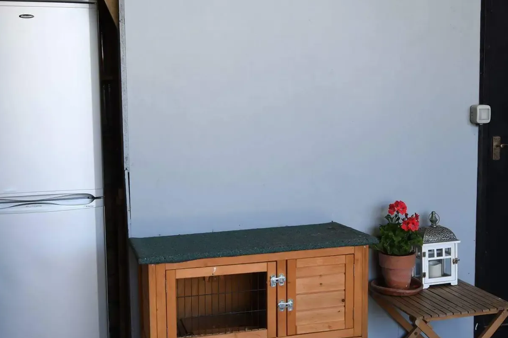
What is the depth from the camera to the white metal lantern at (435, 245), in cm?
270.7
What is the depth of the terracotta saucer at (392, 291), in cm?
259.0
